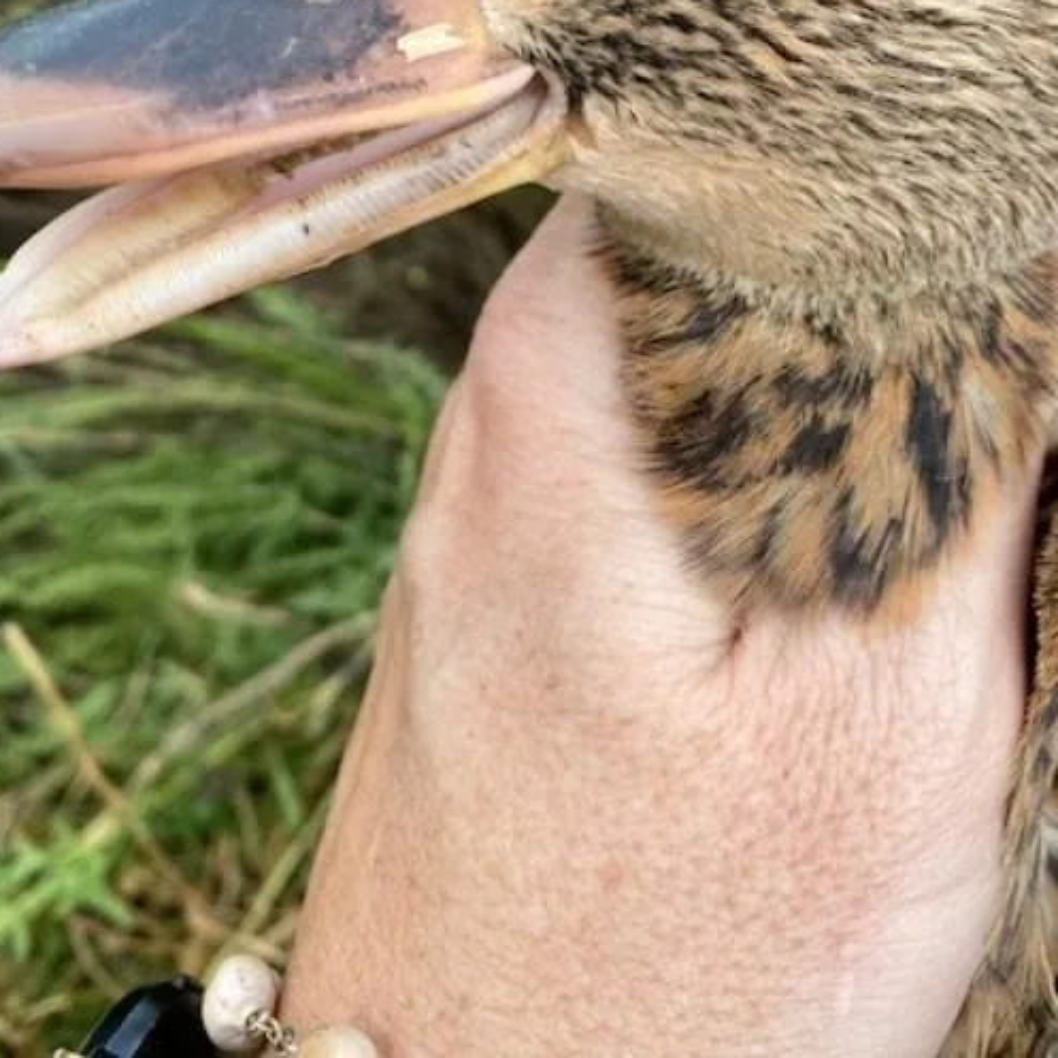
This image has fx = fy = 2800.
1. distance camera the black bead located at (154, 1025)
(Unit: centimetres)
approx. 25.5 centimetres
